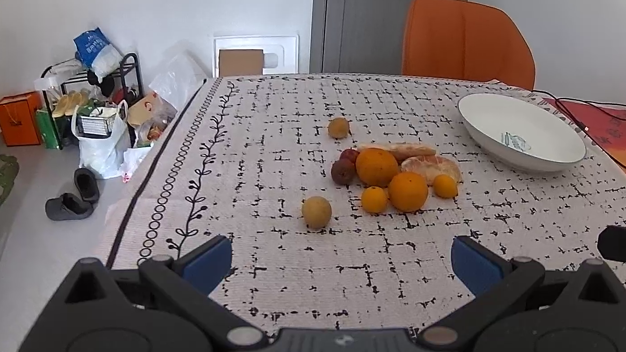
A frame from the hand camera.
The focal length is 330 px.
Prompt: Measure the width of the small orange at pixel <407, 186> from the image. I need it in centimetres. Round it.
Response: 4 centimetres

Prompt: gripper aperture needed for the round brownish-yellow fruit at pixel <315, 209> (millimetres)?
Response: 25 millimetres

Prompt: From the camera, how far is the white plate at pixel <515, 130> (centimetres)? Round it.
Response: 48 centimetres

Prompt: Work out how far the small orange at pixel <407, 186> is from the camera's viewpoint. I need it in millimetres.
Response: 303 millimetres

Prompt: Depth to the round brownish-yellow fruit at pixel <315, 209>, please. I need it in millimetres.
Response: 281 millimetres

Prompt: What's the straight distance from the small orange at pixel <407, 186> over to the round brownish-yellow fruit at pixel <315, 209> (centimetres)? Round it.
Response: 9 centimetres

